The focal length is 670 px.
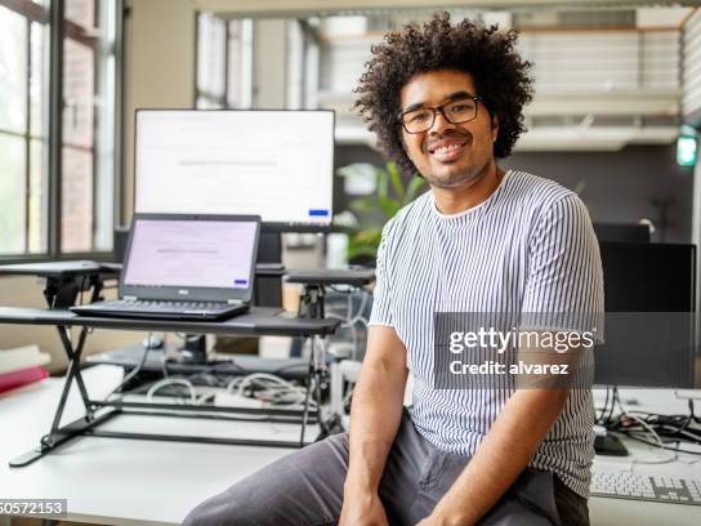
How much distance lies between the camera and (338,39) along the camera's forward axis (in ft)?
31.3

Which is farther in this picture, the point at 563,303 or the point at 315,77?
the point at 315,77

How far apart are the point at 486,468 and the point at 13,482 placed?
1187 millimetres

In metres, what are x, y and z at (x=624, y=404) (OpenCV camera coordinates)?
(0.92, 0.47, 2.22)

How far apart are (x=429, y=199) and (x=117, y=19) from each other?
3.27 m

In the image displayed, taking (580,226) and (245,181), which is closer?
(580,226)

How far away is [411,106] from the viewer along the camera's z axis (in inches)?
54.7

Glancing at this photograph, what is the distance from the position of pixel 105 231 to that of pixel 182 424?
7.63 feet

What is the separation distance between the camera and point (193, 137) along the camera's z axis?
7.42 ft

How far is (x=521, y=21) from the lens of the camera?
31.1 feet

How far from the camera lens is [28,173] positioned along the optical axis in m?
3.41

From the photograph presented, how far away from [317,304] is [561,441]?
0.93m

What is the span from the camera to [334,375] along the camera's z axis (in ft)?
7.02

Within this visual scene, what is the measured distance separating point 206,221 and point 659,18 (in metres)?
8.60

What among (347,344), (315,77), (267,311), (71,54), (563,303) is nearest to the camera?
(563,303)

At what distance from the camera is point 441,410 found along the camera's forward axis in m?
1.33

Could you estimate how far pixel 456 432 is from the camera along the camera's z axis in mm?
1292

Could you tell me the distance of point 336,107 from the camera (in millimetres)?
8184

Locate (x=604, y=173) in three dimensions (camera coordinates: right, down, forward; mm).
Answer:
(3895, -1370, 10121)

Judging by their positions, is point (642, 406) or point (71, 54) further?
point (71, 54)

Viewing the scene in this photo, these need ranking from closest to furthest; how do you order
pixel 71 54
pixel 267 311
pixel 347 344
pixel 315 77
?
1. pixel 267 311
2. pixel 347 344
3. pixel 71 54
4. pixel 315 77

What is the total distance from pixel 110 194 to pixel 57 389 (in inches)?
72.9

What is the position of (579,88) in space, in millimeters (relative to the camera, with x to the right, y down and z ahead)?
(2873, -2193, 8313)
